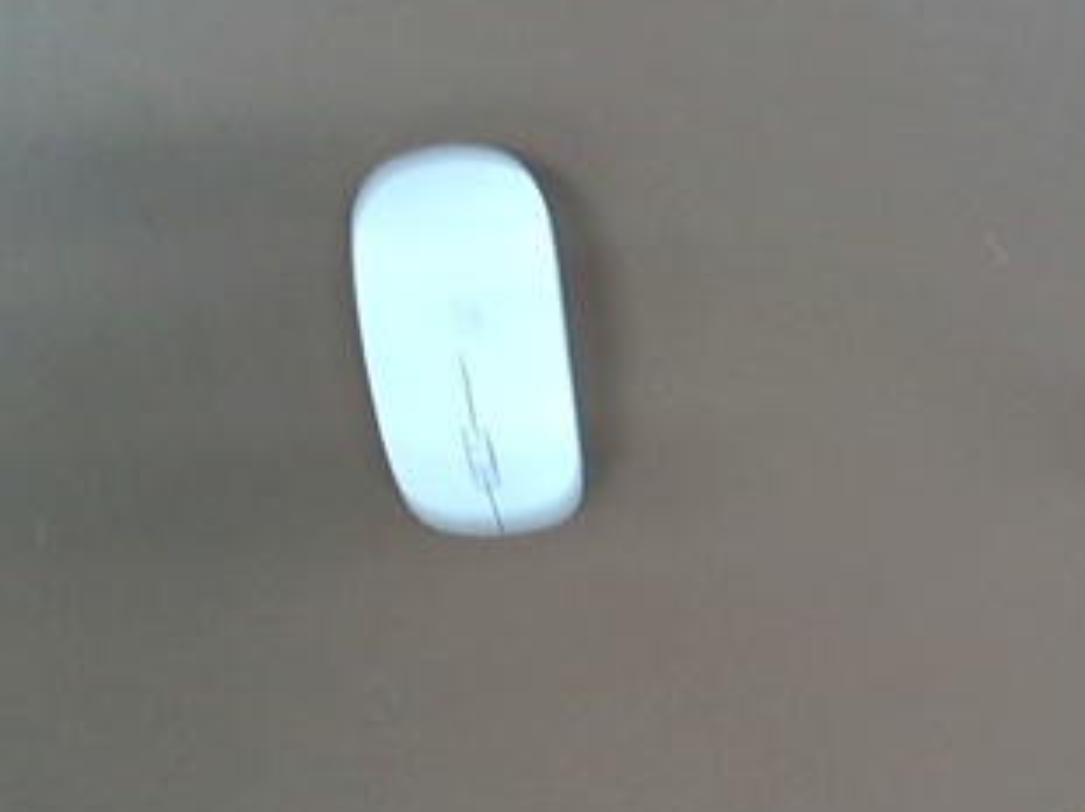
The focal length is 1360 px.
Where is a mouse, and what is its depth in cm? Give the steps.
Location: (453, 239)
Opposite edges: (440, 149), (488, 534)
Span in the image = sqrt((488 - 440)**2 + (534 - 149)**2) = 388 px
True span ~ 11.8 cm
Distance from the camera = focal length * true span / span in the image = 1360 * 11.8 / 388 = 41.4 cm
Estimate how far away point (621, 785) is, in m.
0.45
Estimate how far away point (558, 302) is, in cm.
38.9
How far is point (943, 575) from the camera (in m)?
0.42
